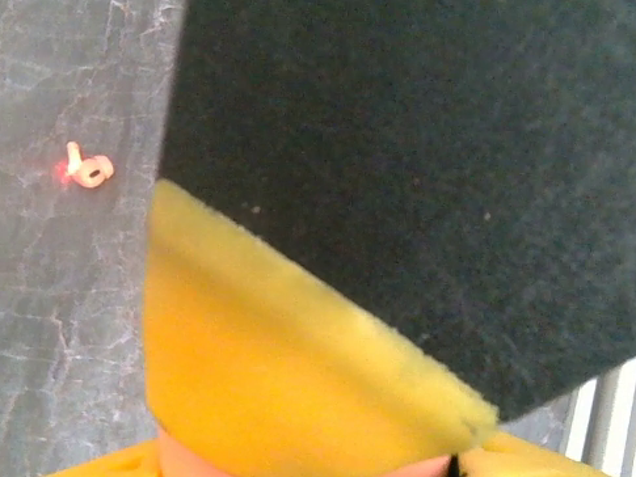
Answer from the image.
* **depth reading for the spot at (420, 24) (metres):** 0.036
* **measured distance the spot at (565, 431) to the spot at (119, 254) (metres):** 0.273
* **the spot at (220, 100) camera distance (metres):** 0.038
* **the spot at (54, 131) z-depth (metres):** 0.300
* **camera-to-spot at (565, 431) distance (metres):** 0.295
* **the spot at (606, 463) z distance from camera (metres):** 0.292
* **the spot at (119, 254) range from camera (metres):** 0.282
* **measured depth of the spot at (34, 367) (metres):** 0.254
